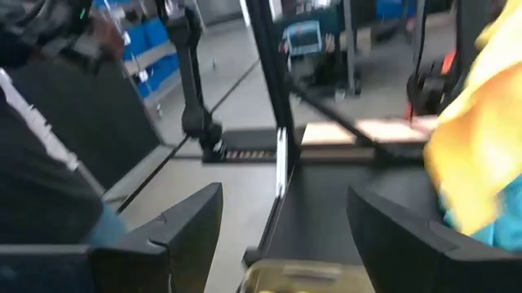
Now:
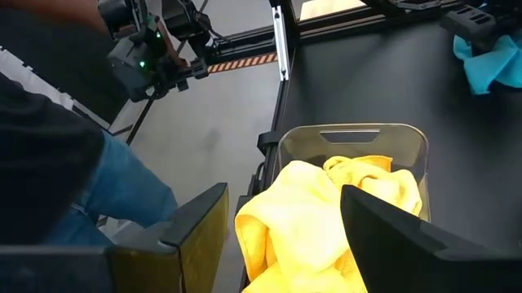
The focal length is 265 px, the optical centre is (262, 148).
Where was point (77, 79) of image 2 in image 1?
[90, 144]
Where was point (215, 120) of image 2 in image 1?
hidden
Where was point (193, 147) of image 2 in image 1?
hidden
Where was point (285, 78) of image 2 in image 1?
[280, 195]
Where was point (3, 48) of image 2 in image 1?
[36, 109]
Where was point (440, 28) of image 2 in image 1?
[425, 175]
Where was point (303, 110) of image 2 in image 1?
[293, 232]
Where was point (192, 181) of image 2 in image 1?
hidden
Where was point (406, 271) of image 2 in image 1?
on the gripper
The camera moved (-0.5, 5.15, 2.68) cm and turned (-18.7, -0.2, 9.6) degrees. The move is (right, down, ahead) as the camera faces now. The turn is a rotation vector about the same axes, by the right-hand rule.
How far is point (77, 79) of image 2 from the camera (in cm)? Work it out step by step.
Match in image 1: (90, 144)
Lens distortion: small
Corrected for the turn = (90, 144) rotated by (18.7, 0.2, -9.6) degrees = (79, 85)
Disparity in y = 85 − 79 = 6 px, too small to triangulate
Depth by eye ≈ 210.7 cm
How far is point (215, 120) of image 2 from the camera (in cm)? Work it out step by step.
Match in image 1: hidden, so can't triangulate
Depth by eye ≈ 187.9 cm
